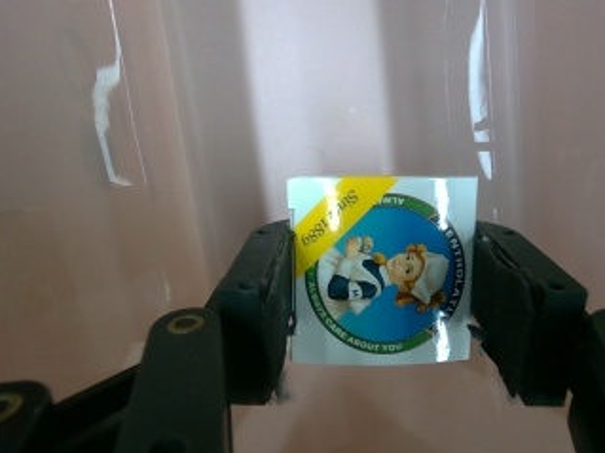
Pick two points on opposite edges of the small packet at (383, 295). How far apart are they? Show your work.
Real span ≈ 4.8 cm
Opposite edges: (383, 177), (383, 362)
Span in the image = 362 - 177 = 185 px
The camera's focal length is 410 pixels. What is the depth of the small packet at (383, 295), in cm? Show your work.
Distance = focal length · real span / span in the image = 410 · 4.8 / 185 = 10.6 cm
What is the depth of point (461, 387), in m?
0.198
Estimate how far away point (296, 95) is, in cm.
17.1
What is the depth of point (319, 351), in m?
0.109
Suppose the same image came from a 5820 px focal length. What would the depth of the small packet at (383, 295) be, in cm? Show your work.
Distance = focal length · real span / span in the image = 5820 · 4.8 / 185 = 151.0 cm
